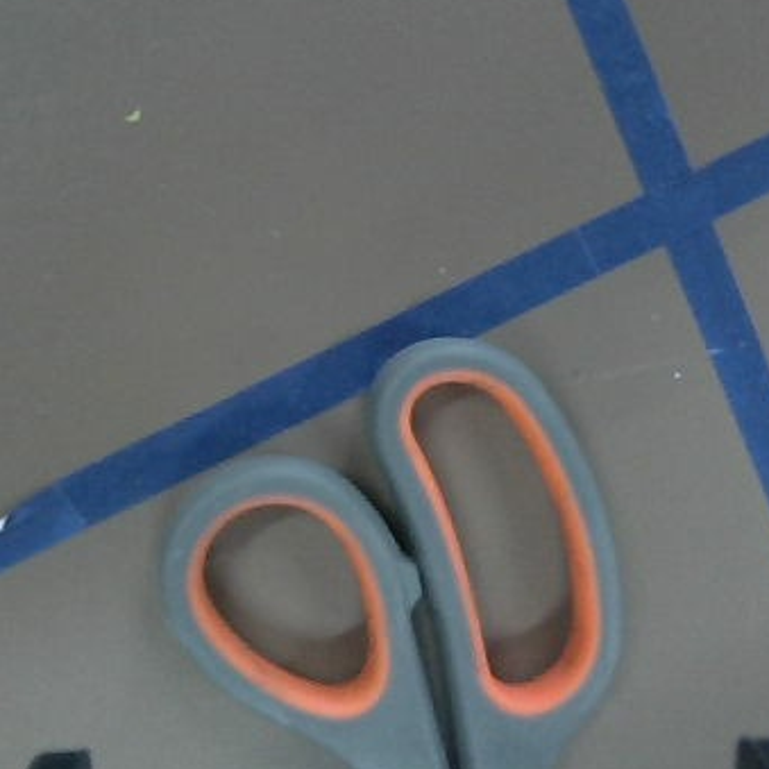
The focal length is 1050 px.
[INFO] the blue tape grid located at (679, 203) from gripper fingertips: 109 mm.
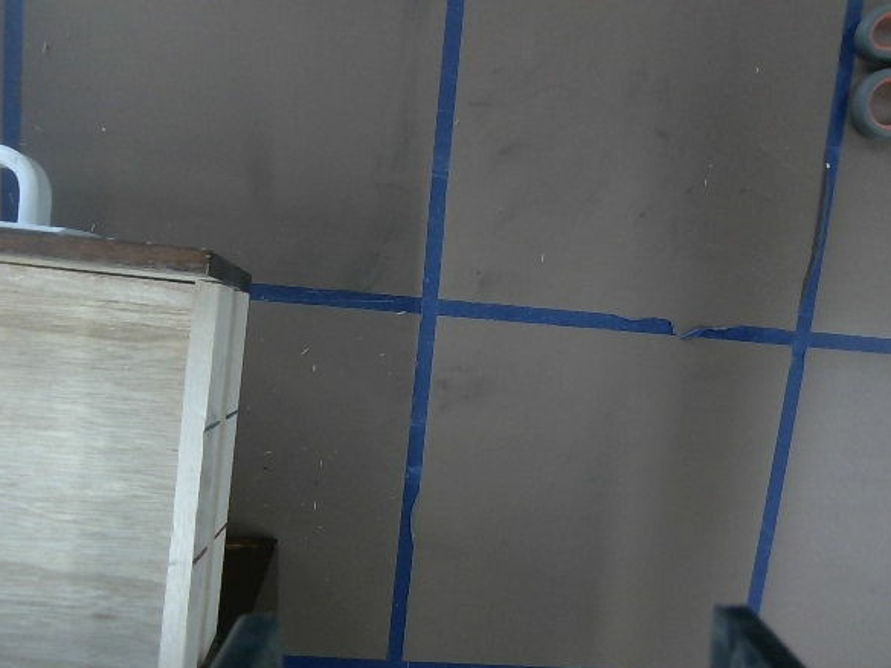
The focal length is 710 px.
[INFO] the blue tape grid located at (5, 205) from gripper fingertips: 386 mm.
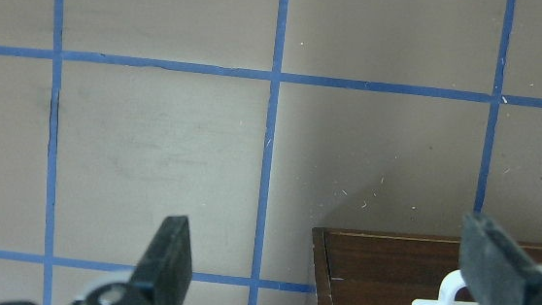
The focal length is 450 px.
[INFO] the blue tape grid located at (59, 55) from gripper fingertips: 438 mm.
